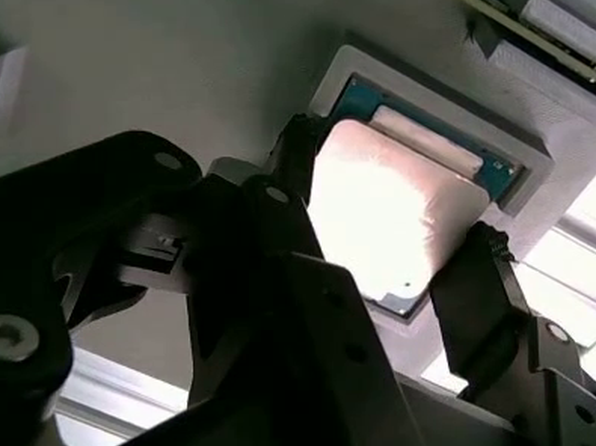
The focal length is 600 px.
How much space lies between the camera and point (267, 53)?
0.479 feet

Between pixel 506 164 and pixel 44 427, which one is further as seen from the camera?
pixel 506 164

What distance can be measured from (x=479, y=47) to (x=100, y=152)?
0.088 m

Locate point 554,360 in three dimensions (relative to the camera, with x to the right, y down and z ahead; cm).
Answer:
(4.7, 2.5, 10.5)

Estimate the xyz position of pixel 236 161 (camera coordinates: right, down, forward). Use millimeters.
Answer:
(-13, -13, 127)

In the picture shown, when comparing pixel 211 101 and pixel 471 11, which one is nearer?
pixel 471 11

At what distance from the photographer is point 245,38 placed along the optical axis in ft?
0.476

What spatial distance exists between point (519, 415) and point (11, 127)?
0.144 m

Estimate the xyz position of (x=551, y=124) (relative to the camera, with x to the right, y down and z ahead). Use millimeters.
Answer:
(63, -24, 144)

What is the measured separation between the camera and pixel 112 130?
0.532 feet

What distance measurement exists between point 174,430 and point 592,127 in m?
0.125

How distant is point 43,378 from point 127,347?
0.146 meters

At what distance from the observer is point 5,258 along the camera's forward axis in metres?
0.075

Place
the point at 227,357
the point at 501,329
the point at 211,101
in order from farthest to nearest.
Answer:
the point at 211,101, the point at 501,329, the point at 227,357

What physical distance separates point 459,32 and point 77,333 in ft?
0.499

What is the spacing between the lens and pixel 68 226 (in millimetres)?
85

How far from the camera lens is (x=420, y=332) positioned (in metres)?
0.180

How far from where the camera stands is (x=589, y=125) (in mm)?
143

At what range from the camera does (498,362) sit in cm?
11.7

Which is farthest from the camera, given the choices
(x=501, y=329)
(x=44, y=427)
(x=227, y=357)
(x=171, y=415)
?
(x=171, y=415)

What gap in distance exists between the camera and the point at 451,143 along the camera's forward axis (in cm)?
13.9

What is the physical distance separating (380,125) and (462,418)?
7.3 cm
